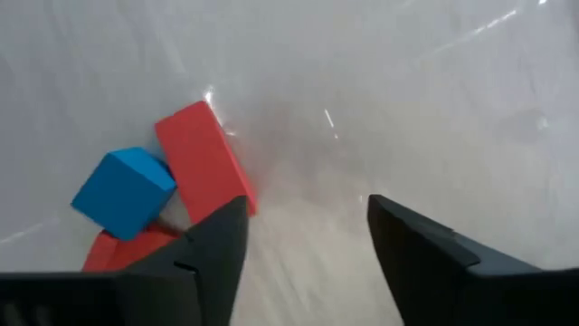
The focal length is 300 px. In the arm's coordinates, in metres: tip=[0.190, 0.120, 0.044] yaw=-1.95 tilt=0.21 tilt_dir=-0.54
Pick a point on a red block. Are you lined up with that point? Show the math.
Red block: pixel (205, 168)
Going straight down, the gripper lands at: (304, 180)
Gap right in the picture ≈ -0.048 m
Gap up in the picture ≈ 0.010 m
Picture right, in the arm's axes = (cos(yaw), sin(yaw)) = (cos(-1.95), sin(-1.95)) = (-0.370, -0.929)
Picture up, in the arm's axes = (-sin(yaw), cos(yaw)) = (0.929, -0.370)
Move = gap right · picture right + gap up · picture up = -0.048 · (-0.370, -0.929) + 0.010 · (0.929, -0.370) = (0.027, 0.041) m
New position = tip + move = (0.190, 0.120) + (0.027, 0.041) = (0.217, 0.161) m
Length of the move = √(0.027² + 0.041²) = 0.049 m
Lined up (within 0.02 m)? 0.049 ≥ 0.02, so no
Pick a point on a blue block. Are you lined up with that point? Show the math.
Blue block: pixel (125, 193)
Going straight down, the gripper lands at: (304, 180)
Gap right in the picture ≈ -0.078 m
Gap up in the picture ≈ 0.002 m
Picture right, in the arm's axes = (cos(yaw), sin(yaw)) = (cos(-1.95), sin(-1.95)) = (-0.370, -0.929)
Picture up, in the arm's axes = (-sin(yaw), cos(yaw)) = (0.929, -0.370)
Move = gap right · picture right + gap up · picture up = -0.078 · (-0.370, -0.929) + 0.002 · (0.929, -0.370) = (0.031, 0.072) m
New position = tip + move = (0.190, 0.120) + (0.031, 0.072) = (0.221, 0.192) m
Length of the move = √(0.031² + 0.072²) = 0.078 m
Lined up (within 0.02 m)? 0.078 ≥ 0.02, so no
